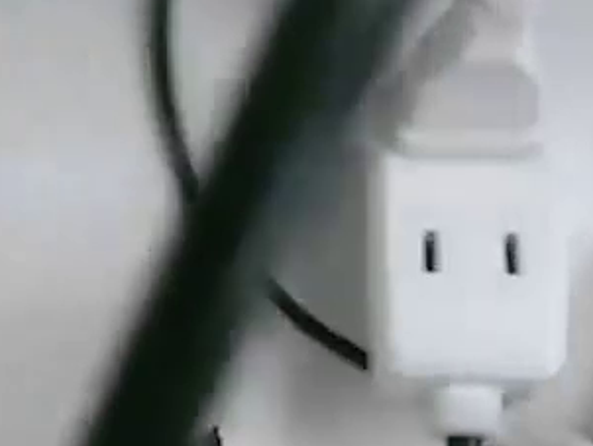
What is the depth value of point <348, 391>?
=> 15.6 cm
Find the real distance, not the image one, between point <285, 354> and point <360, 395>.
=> 1.5 cm
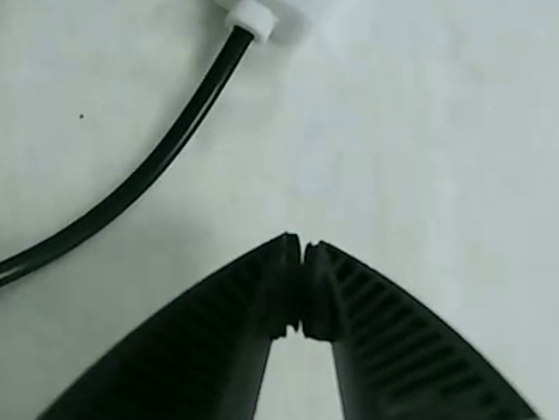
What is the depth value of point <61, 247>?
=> 14.6 cm
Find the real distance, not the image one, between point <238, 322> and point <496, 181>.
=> 9.8 cm
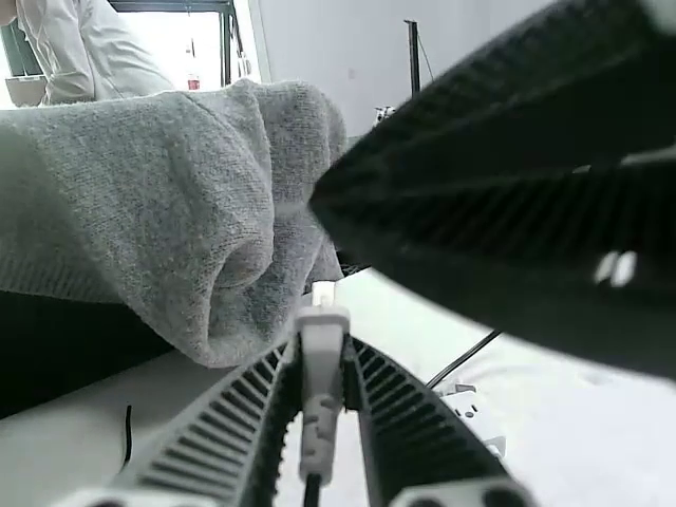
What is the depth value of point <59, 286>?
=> 37.5 cm
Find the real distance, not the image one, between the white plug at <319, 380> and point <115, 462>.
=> 23.7 cm
